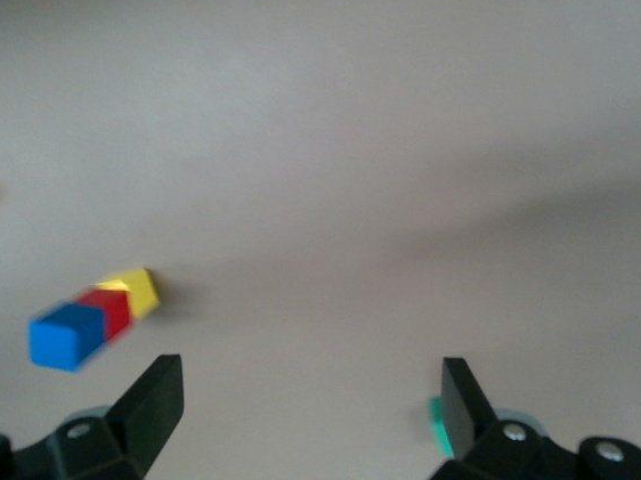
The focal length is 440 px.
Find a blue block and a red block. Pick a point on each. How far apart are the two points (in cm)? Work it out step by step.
Blue block: at (67, 332), depth ~ 43.8 cm
Red block: at (108, 300), depth ~ 50.1 cm
Difference in the image plane ~ 2.1 cm
Depth difference = 50.1 - 43.8 = 6.3 cm
Straight-line distance = sqrt(difference in the image plane**2 + depth difference**2) = sqrt(2.1**2 + 6.3**2) = 6.6 cm
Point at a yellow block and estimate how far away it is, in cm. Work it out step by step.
Location: (136, 281)
Opposite edges: (116, 273), (155, 306)
Size in pixels = sqrt((155 - 116)**2 + (306 - 273)**2) = 51 px
Real size ~ 6.5 cm
Depth = focal length * real size / size in pixels = 440 * 6.5 / 51 = 56.1 cm
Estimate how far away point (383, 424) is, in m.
0.587
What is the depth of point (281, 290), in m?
0.558
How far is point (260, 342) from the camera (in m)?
0.579
